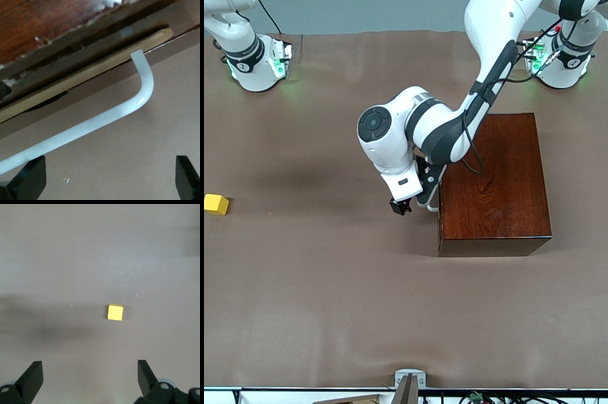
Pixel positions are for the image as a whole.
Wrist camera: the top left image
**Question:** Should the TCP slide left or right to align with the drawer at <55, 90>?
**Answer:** left

